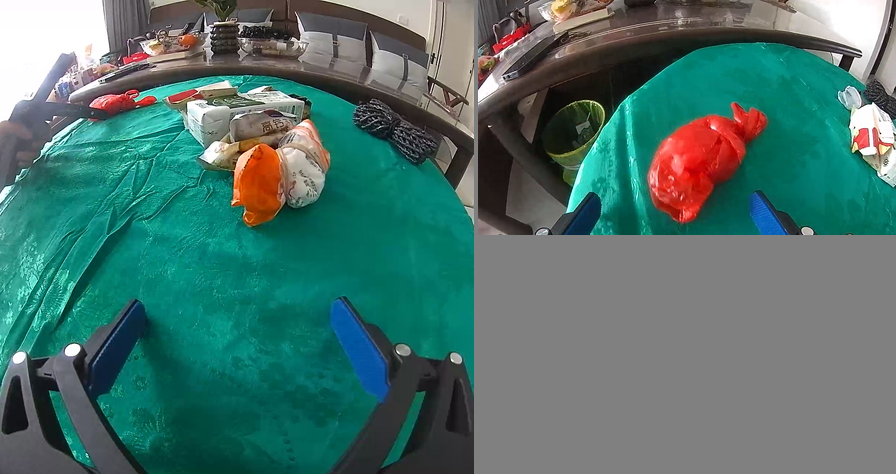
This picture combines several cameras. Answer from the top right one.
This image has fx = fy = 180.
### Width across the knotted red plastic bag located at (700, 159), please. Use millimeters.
Just about 46 millimeters.

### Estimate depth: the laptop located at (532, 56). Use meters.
I'd say 0.231 meters.

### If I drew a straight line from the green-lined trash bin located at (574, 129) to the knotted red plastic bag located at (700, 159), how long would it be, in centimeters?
It comes to 59.2 centimeters.

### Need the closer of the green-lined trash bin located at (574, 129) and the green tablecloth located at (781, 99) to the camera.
The green tablecloth, by the look of it.

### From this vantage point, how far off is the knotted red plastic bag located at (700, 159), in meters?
Close to 0.106 meters.

